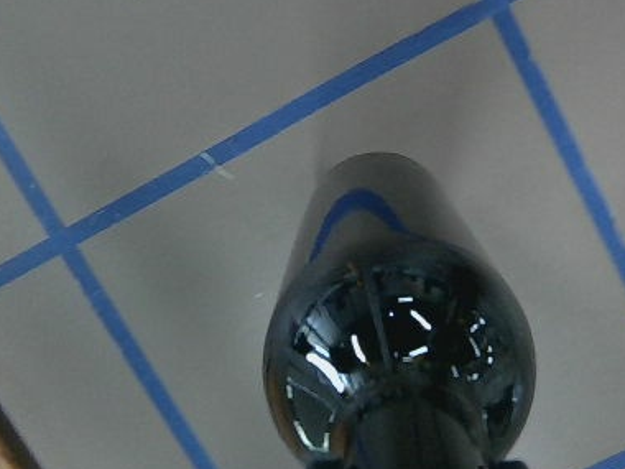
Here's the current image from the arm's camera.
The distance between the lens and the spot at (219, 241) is 38 centimetres.
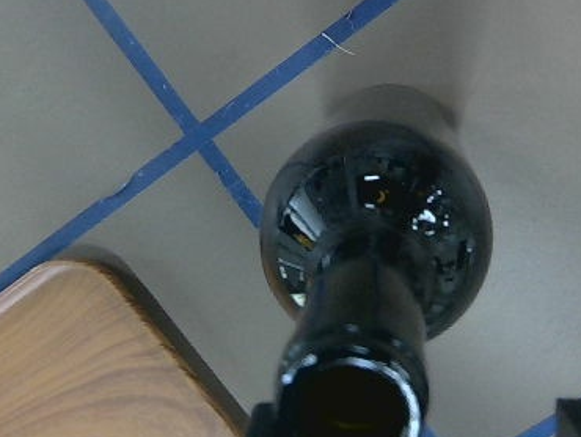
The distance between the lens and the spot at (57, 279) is 42 centimetres.
